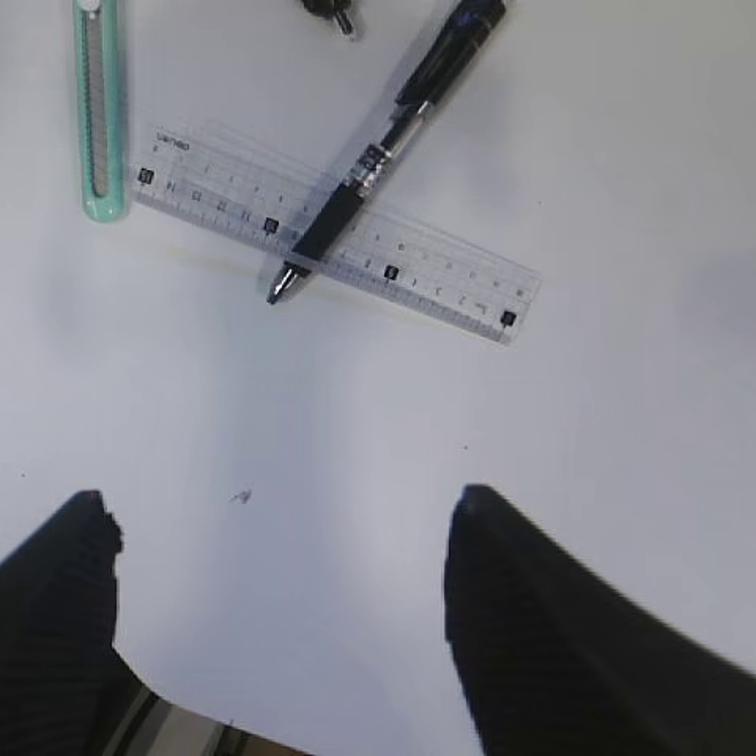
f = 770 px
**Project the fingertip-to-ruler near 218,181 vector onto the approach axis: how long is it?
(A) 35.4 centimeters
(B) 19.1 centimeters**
B

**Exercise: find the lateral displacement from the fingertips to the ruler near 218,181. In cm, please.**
Left: 1.7 centimeters.

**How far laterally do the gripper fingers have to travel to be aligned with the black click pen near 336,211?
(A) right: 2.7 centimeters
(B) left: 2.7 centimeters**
A

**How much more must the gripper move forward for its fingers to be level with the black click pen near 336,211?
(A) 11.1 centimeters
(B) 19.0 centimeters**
B

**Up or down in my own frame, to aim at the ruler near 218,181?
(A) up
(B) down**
A

